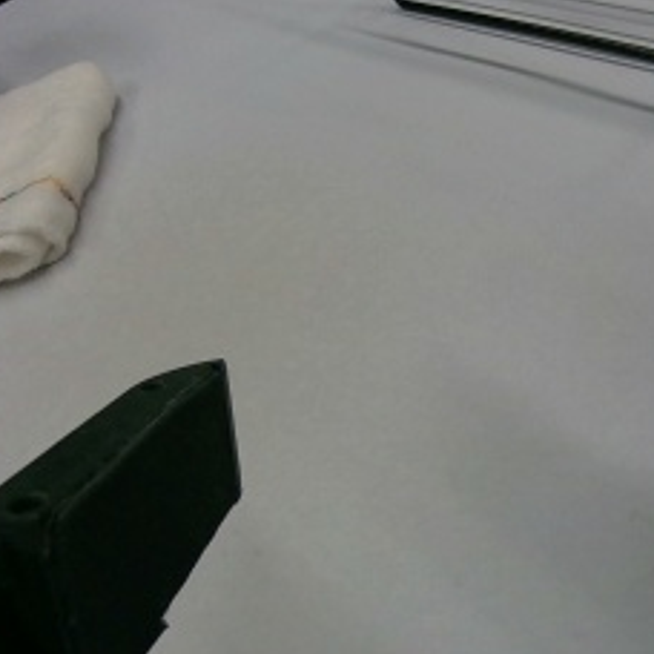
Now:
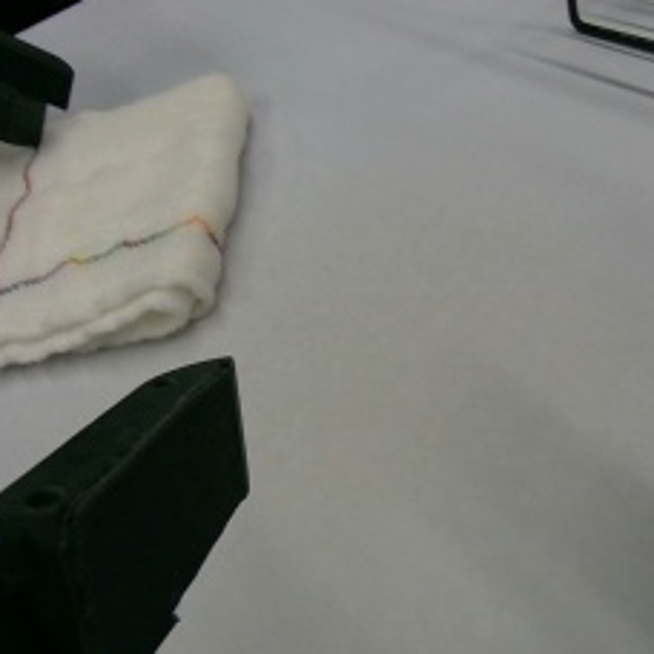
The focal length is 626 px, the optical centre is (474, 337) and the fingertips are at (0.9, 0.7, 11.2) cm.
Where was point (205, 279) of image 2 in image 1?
[55, 227]
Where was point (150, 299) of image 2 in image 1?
[2, 242]
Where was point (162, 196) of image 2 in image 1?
[23, 163]
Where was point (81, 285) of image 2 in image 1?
out of view
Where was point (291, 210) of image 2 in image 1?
[143, 172]
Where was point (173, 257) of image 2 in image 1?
[25, 208]
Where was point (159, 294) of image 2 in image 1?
[10, 237]
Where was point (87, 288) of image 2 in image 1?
out of view
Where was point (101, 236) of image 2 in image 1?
out of view
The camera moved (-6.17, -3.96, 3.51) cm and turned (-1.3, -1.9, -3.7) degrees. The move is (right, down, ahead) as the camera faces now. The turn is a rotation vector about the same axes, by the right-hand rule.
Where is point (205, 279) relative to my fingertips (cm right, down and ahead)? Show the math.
Same point in image 1: (55, 227)
Lens distortion: small
With the camera's turn undone = (55, 227) rotated by (1.3, 1.9, 3.7) degrees = (91, 189)
Parallax in x = 91 − 205 = -114 px
Pixels from centre = 91 − 474 = -383 px
Depth = (focal length × move right − pixels from centre × move ahead) / parallax = (626 × (-6.17) − (-383) × 3.51) / (-114) = (-3862.42 − (-1344.33)) / (-114) = -2518.09 / (-114) = 22.1 cm
Right of the camera = (x − centre x) × depth / focal length = (205 − 474) × 22.1 / 626 = -9.5 cm
Down from the camera = (y − centre y) × depth / focal length = (279 − 337) × 22.1 / 626 = -2.0 cm
Offset = (right, down, depth) − fingertips = (-9.5, -2.0, 22.1) − (0.9, 0.7, 11.2) = (-10.4, -2.7, 10.9) cm
Between the fingers? no
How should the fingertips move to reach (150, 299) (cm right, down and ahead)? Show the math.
Same point in image 1: (2, 242)
Lens distortion: small
With the camera's turn undone = (2, 242) rotated by (1.3, 1.9, 3.7) degrees = (39, 201)
Parallax in x = 39 − 150 = -111 px
Pixels from centre = 39 − 474 = -435 px
Depth = (focal length × move right − pixels from centre × move ahead) / parallax = (626 × (-6.17) − (-435) × 3.51) / (-111) = (-3862.42 − (-1526.85)) / (-111) = -2335.57 / (-111) = 21.0 cm
Right of the camera = (x − centre x) × depth / focal length = (150 − 474) × 21.0 / 626 = -10.9 cm
Down from the camera = (y − centre y) × depth / focal length = (299 − 337) × 21.0 / 626 = -1.3 cm
Offset = (right, down, depth) − fingertips = (-10.9, -1.3, 21.0) − (0.9, 0.7, 11.2) = (-11.8, -2.0, 9.8) cm
Between the fingers? no
